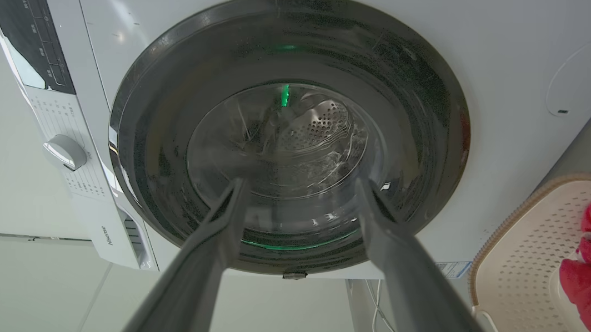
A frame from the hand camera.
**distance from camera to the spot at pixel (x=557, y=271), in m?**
Estimated at 0.45 metres.

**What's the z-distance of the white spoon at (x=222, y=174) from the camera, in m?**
I don't see a white spoon.

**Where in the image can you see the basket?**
(x=522, y=261)

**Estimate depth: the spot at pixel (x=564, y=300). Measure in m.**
Depth: 0.43 metres.

